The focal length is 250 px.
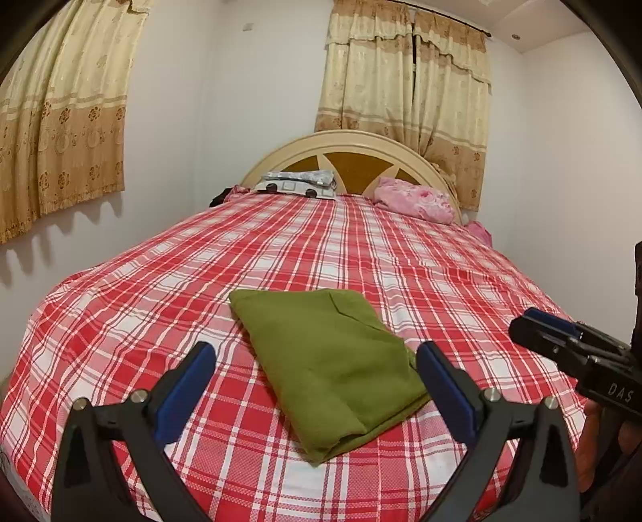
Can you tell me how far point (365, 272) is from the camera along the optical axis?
0.583 meters

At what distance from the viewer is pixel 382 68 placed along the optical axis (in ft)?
4.346

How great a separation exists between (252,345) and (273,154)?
172.6 cm

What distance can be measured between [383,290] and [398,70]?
1.857 m

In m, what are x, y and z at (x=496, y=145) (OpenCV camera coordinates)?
(1.548, -1.090, 1.436)

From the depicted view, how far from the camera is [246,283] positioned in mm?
482

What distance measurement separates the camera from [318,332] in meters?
0.310

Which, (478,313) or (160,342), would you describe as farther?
(478,313)

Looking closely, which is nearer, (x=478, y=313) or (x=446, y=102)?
(x=478, y=313)

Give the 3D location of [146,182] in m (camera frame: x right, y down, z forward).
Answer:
(-1.097, -0.601, 1.250)

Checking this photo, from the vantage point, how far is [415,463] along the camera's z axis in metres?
0.184

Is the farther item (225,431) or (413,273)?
(413,273)

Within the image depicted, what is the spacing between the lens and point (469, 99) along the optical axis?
4.283 feet

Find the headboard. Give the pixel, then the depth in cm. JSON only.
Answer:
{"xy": [353, 161], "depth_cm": 165.0}

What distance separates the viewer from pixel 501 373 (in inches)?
11.34

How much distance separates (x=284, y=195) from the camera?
1435mm

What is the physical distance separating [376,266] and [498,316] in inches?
13.33

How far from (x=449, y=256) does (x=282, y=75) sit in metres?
1.796
